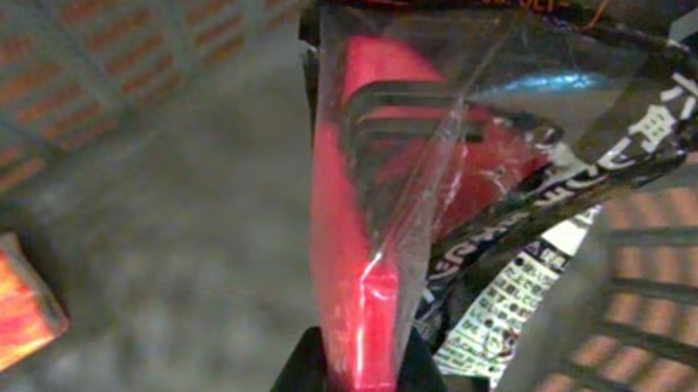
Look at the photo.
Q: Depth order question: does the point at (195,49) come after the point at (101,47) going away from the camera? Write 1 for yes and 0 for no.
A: 1
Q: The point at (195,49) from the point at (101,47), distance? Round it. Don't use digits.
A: Two inches
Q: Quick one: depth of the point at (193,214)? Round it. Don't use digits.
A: Eleven inches
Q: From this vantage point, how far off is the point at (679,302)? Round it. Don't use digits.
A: Ten inches
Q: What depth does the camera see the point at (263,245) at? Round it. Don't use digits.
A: Eleven inches
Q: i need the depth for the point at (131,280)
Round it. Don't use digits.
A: Eleven inches
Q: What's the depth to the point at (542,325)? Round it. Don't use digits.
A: Twelve inches
